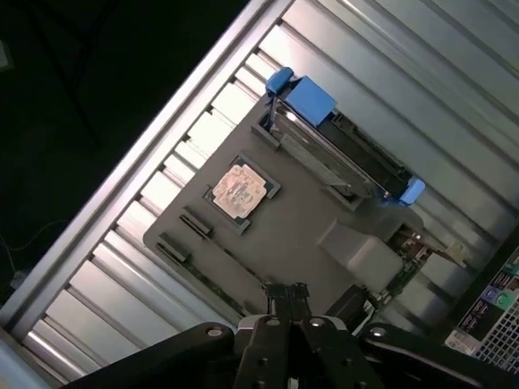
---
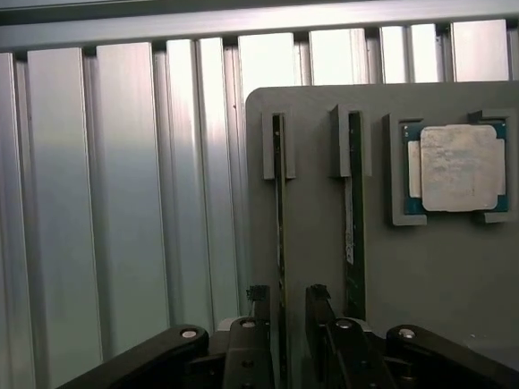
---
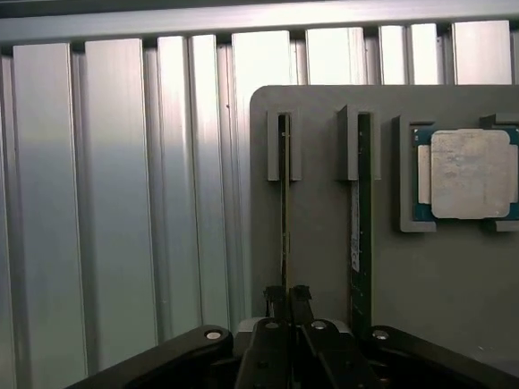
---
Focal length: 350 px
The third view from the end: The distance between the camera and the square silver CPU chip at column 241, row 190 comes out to 348 mm.
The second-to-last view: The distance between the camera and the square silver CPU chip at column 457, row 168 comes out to 174 mm.
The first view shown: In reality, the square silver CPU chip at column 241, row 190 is 44 mm wide.
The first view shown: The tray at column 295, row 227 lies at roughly 362 mm from the camera.
